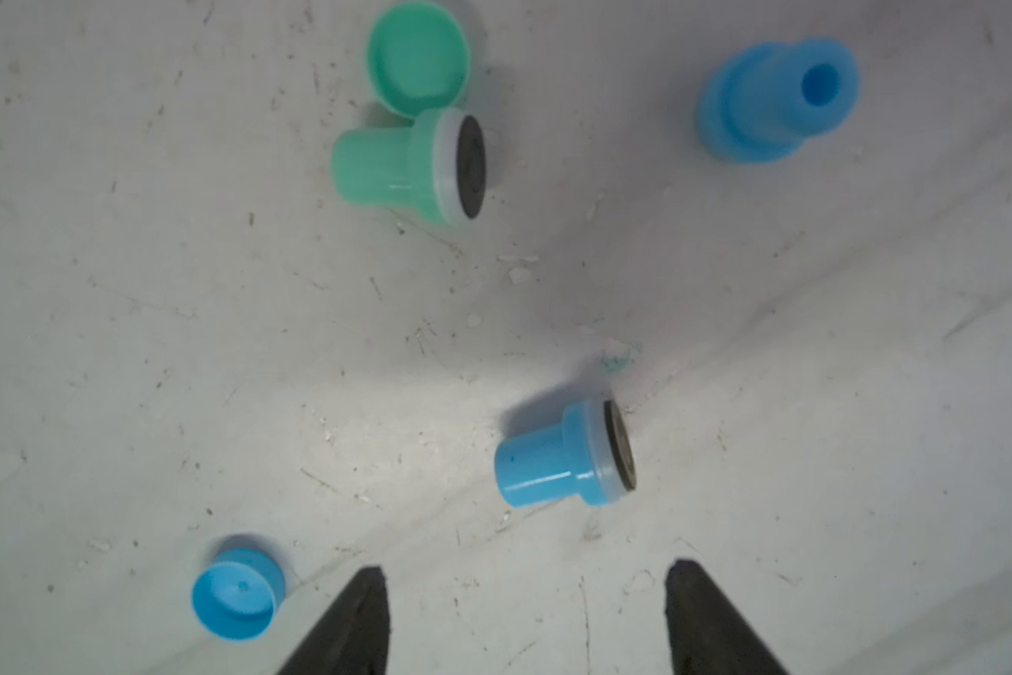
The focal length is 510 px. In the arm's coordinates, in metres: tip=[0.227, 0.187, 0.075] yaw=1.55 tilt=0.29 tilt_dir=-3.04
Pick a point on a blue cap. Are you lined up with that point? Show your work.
Blue cap: at (240, 591)
Going straight down, the gripper lands at: (533, 469)
Error right in the image ≈ -0.094 m
Error up in the image ≈ -0.050 m
Image right, in the arm's axes = (cos(yaw), sin(yaw)) = (cos(1.55), sin(1.55)) = (0.021, 1.000)
Image up, in the arm's axes = (-sin(yaw), cos(yaw)) = (-1.000, 0.021)
Move = error right · image right + error up · image up = -0.094 · (0.021, 1.000) + (-0.050) · (-1.000, 0.021) = (0.048, -0.095) m
Goal = tip + move = (0.227, 0.187) + (0.048, -0.095) = (0.275, 0.092) m
Length of the move = √(0.048² + (-0.095)²) = 0.106 m
Lined up (within 0.02 m)? 0.106 ≥ 0.02, so no
